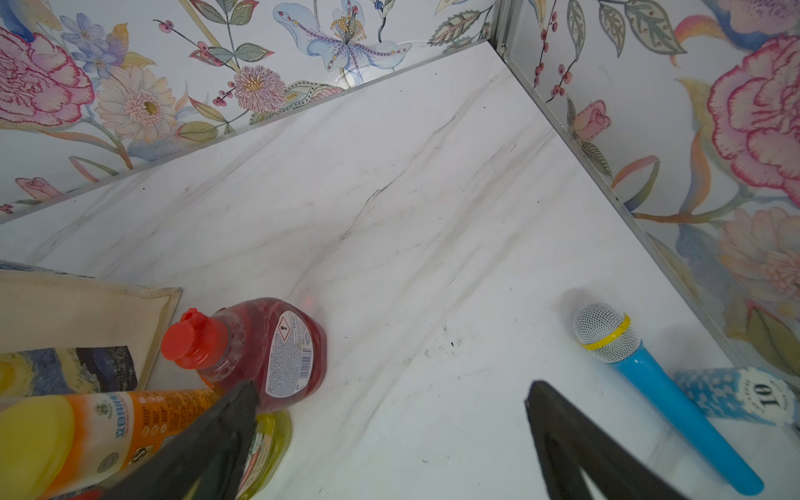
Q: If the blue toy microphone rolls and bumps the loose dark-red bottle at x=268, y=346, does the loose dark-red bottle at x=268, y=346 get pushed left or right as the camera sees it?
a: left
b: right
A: a
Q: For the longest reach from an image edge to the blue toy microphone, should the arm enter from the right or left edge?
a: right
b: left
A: b
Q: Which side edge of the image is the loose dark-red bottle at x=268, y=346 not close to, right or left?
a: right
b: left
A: a
